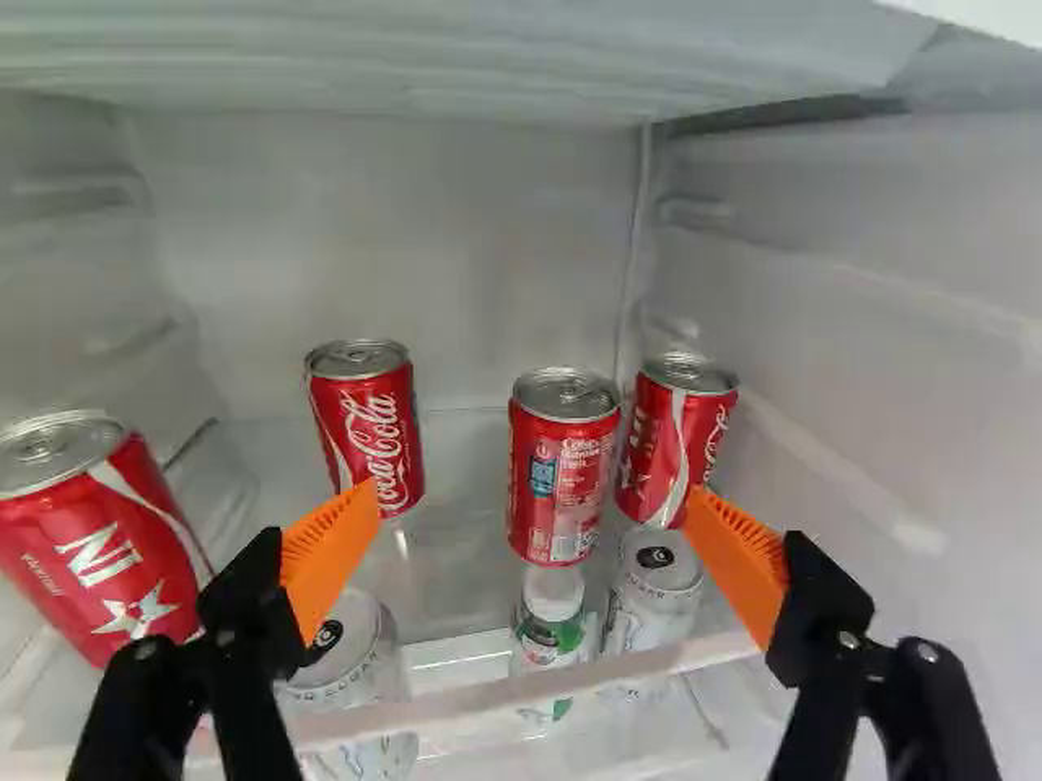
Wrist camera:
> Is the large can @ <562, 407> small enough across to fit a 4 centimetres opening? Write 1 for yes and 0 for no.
0
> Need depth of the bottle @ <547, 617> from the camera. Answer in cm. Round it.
about 25 centimetres
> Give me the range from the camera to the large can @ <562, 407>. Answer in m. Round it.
about 0.18 metres
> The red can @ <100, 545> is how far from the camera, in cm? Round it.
about 14 centimetres
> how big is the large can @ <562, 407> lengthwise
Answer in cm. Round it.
about 11 centimetres
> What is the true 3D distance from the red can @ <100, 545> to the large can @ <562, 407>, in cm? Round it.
about 19 centimetres
